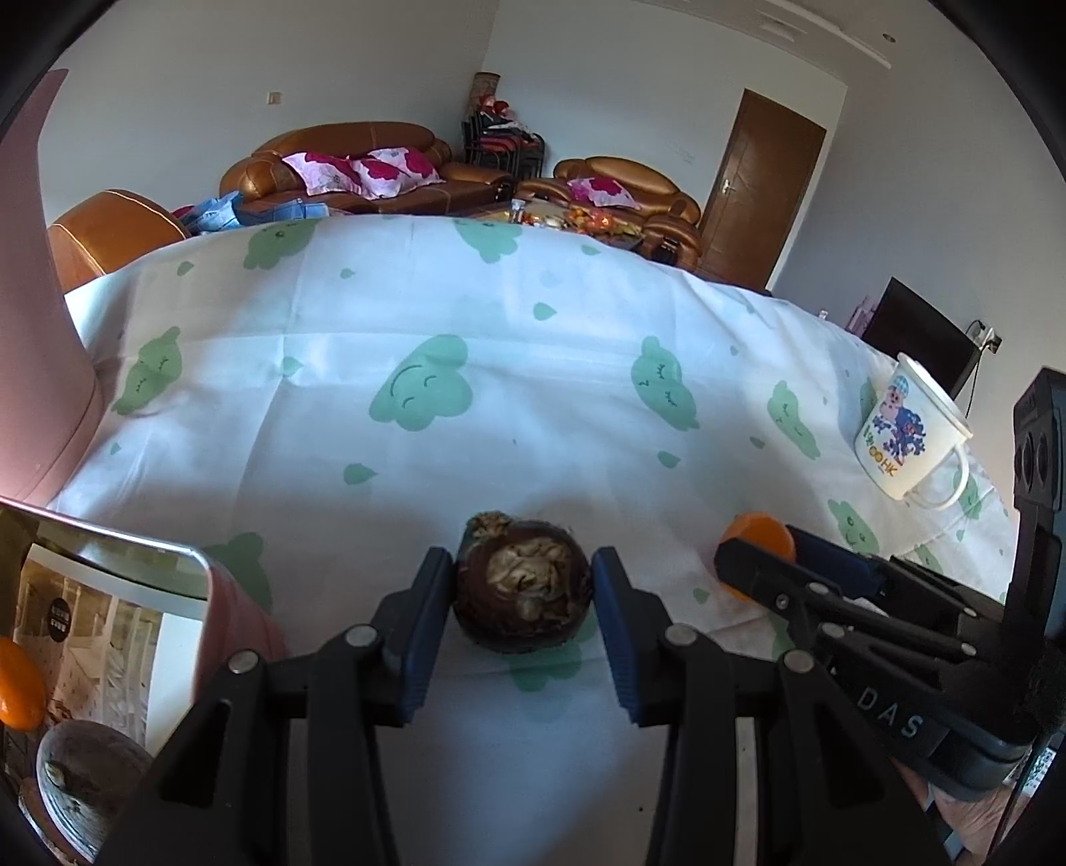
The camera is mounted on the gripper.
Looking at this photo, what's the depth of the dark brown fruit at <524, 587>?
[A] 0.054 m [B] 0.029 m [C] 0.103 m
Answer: C
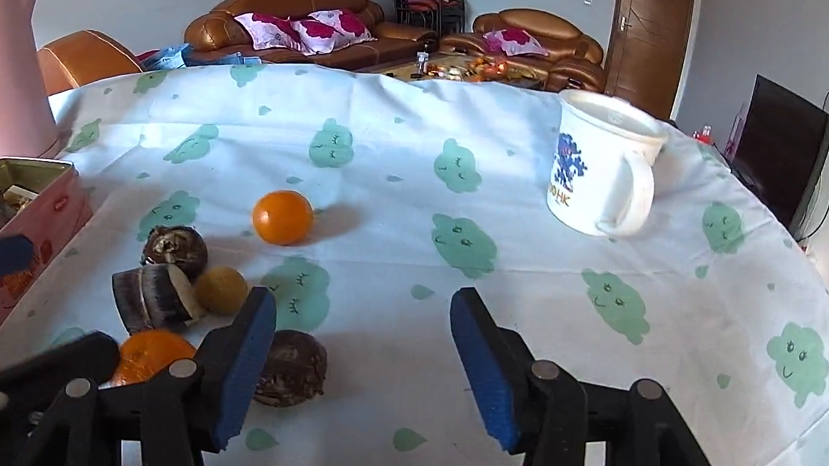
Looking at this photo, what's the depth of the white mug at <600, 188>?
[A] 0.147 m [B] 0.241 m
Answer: B
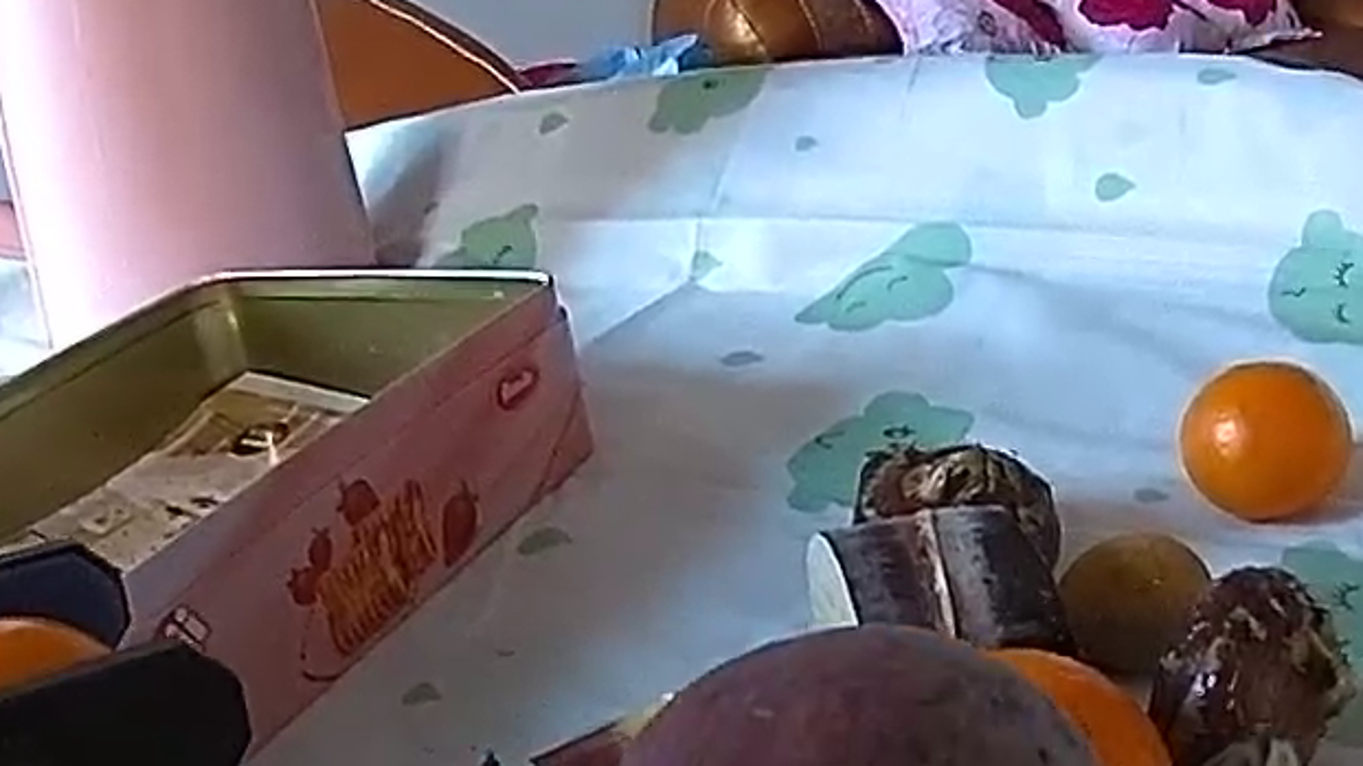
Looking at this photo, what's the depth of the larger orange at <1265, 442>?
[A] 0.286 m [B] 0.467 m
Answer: A
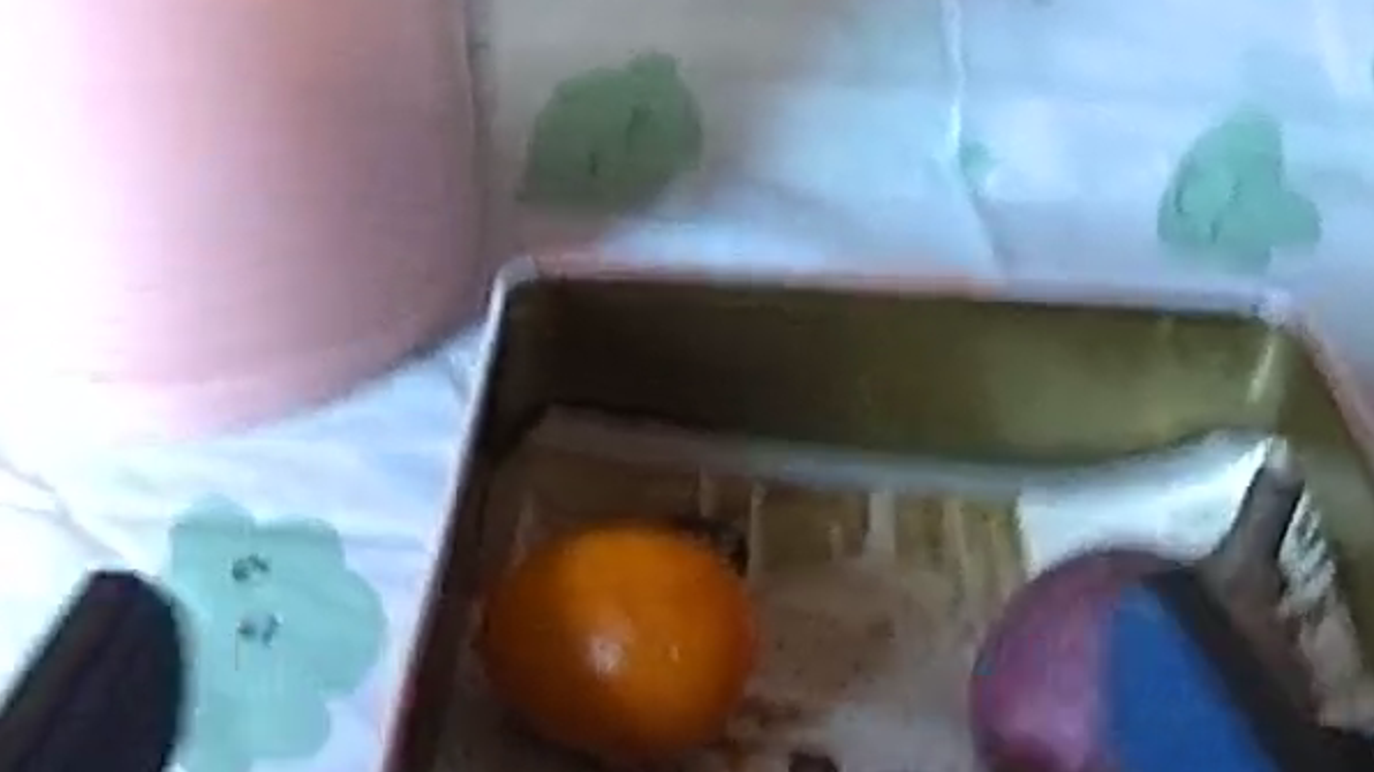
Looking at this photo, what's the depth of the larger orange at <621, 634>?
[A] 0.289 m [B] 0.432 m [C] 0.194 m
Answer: C
